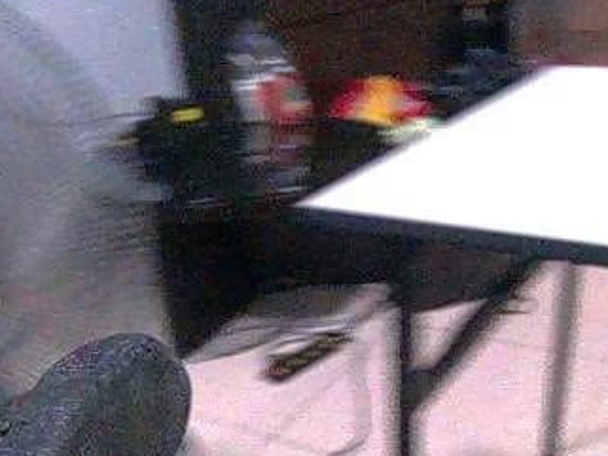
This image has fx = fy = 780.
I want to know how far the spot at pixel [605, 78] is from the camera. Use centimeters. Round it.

96 centimeters

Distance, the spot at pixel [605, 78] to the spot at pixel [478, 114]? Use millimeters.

207 millimeters

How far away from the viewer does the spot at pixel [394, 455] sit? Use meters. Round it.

0.76 meters

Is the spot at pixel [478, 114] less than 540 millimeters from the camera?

No

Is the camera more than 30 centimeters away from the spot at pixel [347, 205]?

Yes

